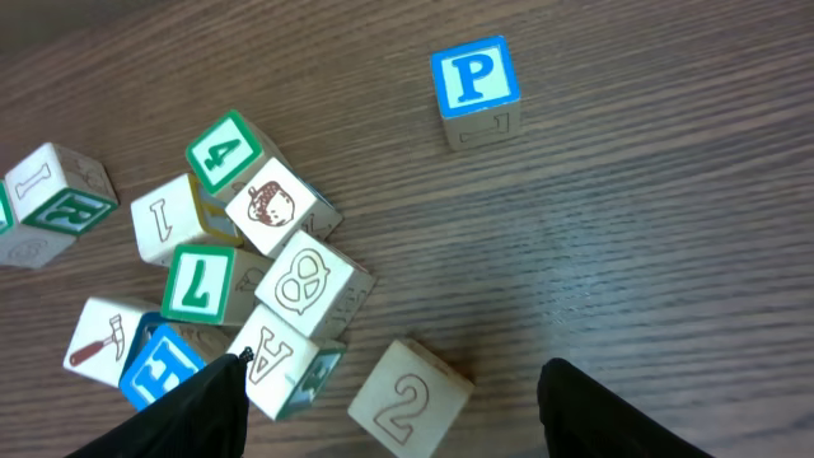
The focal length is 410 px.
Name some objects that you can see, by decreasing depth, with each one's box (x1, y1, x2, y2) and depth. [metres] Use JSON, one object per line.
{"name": "wooden alphabet block", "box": [5, 142, 118, 235], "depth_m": 0.194}
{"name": "wooden alphabet block", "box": [187, 109, 287, 202], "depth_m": 0.176}
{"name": "wooden alphabet block", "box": [131, 174, 243, 266], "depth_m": 0.173}
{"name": "wooden alphabet block", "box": [64, 296, 164, 387], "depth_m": 0.167}
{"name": "wooden alphabet block", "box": [226, 159, 342, 258], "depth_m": 0.164}
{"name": "wooden alphabet block", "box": [162, 244, 272, 326], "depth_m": 0.160}
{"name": "wooden alphabet block", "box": [120, 323, 229, 411], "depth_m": 0.158}
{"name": "wooden alphabet block", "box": [431, 36, 520, 150], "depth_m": 0.157}
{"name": "wooden alphabet block", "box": [256, 230, 376, 338], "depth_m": 0.151}
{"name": "wooden alphabet block", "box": [229, 305, 345, 421], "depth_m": 0.146}
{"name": "wooden alphabet block", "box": [348, 340, 474, 458], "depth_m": 0.133}

